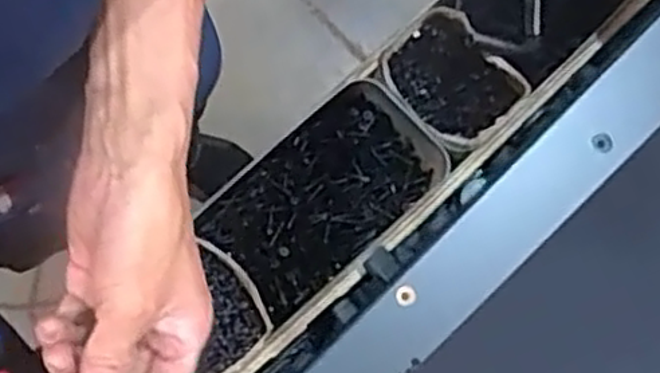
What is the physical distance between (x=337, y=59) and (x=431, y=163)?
0.682 m

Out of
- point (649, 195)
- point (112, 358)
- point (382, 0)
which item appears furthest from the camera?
point (382, 0)

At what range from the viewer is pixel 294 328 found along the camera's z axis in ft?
2.527

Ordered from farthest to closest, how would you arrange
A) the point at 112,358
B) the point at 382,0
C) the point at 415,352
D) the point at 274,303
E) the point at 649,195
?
the point at 382,0 → the point at 649,195 → the point at 274,303 → the point at 415,352 → the point at 112,358

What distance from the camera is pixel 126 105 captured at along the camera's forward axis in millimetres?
427

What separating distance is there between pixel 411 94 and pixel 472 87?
0.059 meters

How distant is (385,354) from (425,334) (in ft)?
0.092

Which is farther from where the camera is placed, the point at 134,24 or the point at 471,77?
the point at 471,77

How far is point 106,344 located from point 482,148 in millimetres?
475

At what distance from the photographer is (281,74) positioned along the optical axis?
4.898 ft

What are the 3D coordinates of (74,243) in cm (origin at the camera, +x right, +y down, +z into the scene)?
(-13.2, 2.9, 45.0)

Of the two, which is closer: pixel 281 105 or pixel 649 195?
pixel 649 195

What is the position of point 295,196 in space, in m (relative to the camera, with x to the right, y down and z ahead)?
(-0.032, 0.009, 0.815)

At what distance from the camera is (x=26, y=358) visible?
2.473 ft

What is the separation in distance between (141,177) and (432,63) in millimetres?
485

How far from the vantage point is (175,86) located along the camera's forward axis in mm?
432

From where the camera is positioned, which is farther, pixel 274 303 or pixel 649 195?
pixel 649 195

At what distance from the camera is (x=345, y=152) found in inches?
33.01

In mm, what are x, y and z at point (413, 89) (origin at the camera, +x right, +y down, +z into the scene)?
(78, -91, 839)

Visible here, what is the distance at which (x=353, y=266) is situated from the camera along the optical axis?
0.778 m

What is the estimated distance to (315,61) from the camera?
149.0 centimetres

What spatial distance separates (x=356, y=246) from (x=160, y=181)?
1.372 ft

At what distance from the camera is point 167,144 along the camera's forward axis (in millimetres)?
425
